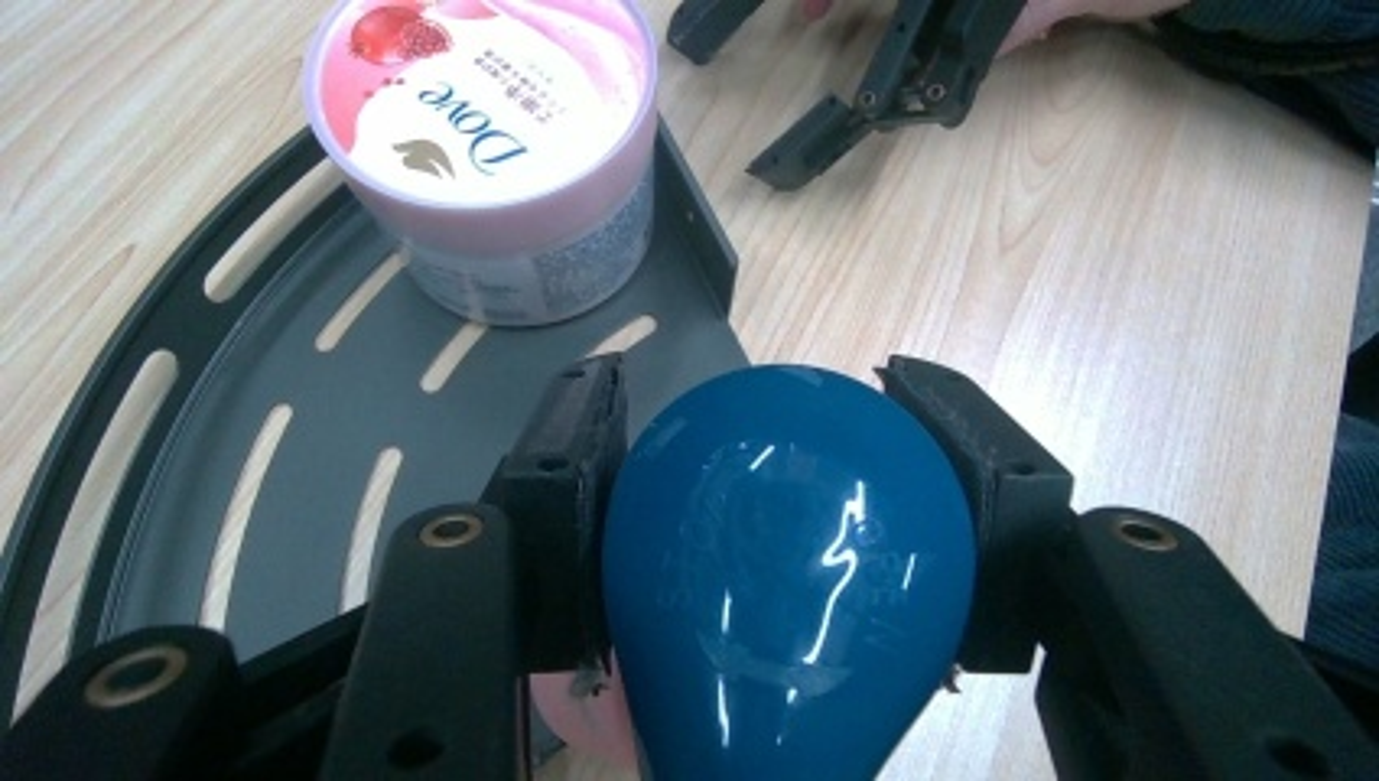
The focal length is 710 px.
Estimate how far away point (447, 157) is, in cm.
18.2
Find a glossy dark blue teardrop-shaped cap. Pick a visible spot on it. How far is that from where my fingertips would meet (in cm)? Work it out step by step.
Where the fingertips would meet: at (749, 438), depth ~ 11.4 cm
Glossy dark blue teardrop-shaped cap: at (791, 561), depth ~ 7.2 cm
Ahead = object depth - fingertip depth = 7.2 - 11.4 = -4.2 cm
Right of the fingertips ~ 0.1 cm
Down from the fingertips ~ 1.0 cm
Distance = sqrt(ahead**2 + right**2 + down**2) = sqrt((-4.2)**2 + 0.1**2 + 1.0**2) = 4.3 cm
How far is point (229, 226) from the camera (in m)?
0.217
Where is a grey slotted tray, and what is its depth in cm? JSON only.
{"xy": [291, 372], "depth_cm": 23.4}
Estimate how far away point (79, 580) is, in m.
0.209
